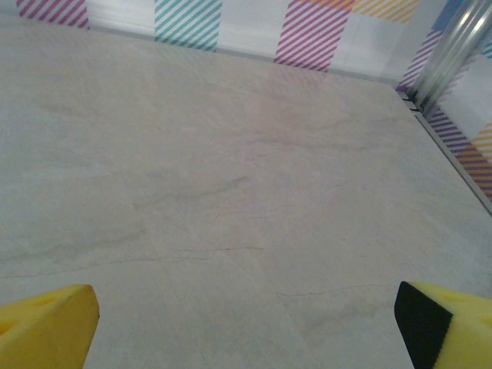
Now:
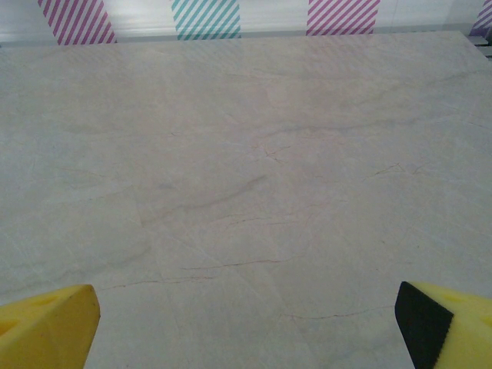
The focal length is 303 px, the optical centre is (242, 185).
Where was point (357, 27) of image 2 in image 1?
[315, 64]
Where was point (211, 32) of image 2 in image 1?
[188, 41]
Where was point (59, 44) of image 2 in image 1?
[21, 16]
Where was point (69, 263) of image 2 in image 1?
[59, 238]
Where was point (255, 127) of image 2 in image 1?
[235, 134]
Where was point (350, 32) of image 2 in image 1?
[310, 68]
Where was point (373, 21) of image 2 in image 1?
[329, 63]
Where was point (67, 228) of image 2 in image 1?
[53, 204]
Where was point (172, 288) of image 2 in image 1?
[169, 266]
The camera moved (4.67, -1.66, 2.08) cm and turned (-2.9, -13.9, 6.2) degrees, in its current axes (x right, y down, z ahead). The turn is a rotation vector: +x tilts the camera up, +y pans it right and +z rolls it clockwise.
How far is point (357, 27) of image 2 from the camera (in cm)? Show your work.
Match in image 1: (315, 64)
Lens distortion: small
With the camera's turn undone = (315, 64) rotated by (2.9, 13.9, -6.2) degrees = (385, 21)
Parallax in x = 385 − 357 = 28 px
Pixels from centre = 385 − 242 = 143 px
Depth = (focal length × move right − pixels from centre × move ahead) ÷ parallax = (303 × 4.67 − 143 × 2.08) ÷ 28 = (1415.01 − 297.44) ÷ 28 = 1117.57 ÷ 28 = 39.9 cm
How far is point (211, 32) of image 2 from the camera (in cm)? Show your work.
Match in image 1: (188, 41)
Lens distortion: small
With the camera's turn undone = (188, 41) rotated by (2.9, 13.9, -6.2) degrees = (245, 28)
Parallax in x = 245 − 211 = 34 px
Pixels from centre = 245 − 242 = 3 px
Depth = (focal length × move right − pixels from centre × move ahead) ÷ parallax = (303 × 4.67 − 3 × 2.08) ÷ 34 = (1415.01 − 6.24) ÷ 34 = 1408.77 ÷ 34 = 41.4 cm
